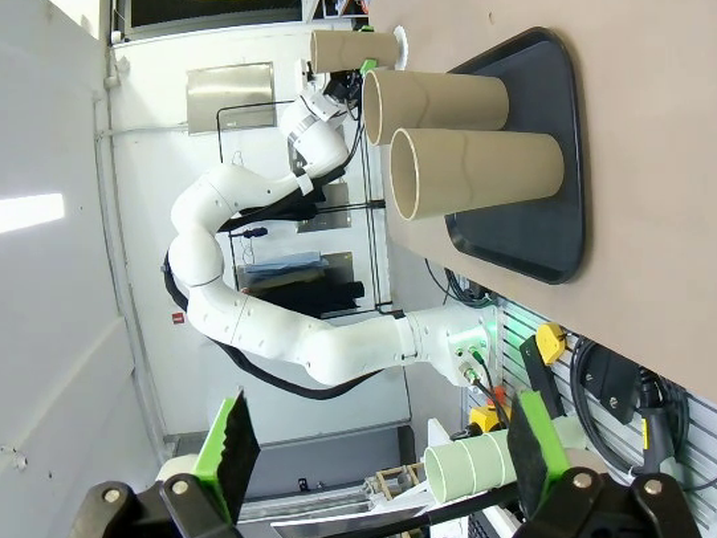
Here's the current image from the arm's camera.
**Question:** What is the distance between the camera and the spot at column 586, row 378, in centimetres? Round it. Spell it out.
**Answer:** sixty-four centimetres

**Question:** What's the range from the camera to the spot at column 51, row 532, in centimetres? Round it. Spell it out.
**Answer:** one hundred ninety-five centimetres

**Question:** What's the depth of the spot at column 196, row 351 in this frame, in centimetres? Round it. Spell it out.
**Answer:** four hundred twenty-five centimetres

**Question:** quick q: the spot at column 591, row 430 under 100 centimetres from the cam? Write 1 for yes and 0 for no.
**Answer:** 1

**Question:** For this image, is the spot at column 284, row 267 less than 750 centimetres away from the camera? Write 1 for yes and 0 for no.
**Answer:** 1

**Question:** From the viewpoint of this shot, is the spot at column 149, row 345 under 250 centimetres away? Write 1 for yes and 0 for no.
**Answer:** 0

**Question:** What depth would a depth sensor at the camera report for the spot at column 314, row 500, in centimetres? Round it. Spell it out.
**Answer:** four hundred thirty centimetres

